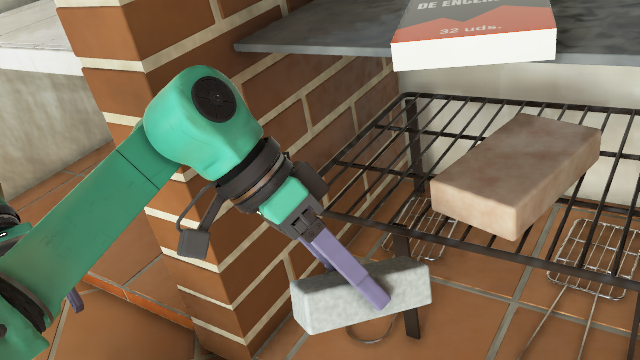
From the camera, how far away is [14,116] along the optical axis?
1.309m

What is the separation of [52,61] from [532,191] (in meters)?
0.733

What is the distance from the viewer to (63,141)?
142.3 centimetres

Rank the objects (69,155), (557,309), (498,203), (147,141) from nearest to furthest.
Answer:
(147,141) < (498,203) < (557,309) < (69,155)

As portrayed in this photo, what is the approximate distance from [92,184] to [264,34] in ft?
1.009

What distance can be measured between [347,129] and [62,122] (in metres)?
0.902

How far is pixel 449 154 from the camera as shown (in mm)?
1045

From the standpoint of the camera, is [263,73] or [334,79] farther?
[334,79]

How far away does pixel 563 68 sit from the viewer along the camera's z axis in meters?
0.840

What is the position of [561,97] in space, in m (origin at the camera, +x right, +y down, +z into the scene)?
(0.390, -0.133, 0.866)

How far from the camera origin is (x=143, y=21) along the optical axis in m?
0.529

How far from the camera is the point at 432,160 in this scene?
1075 millimetres

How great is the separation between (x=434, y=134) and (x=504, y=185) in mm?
249

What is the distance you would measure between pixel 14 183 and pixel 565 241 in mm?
1252

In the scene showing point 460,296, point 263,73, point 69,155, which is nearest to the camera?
point 263,73

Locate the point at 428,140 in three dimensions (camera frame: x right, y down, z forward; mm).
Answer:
(214, -78, 1055)

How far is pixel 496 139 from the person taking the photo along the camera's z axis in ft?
2.201

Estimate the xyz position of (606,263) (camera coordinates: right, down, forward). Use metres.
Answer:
(0.424, 0.124, 0.792)

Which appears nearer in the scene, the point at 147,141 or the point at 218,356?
the point at 147,141

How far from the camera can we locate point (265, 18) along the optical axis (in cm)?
67.7

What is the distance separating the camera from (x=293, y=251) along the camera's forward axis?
808 millimetres

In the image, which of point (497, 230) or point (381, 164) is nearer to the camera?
point (497, 230)

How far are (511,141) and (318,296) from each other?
334 mm
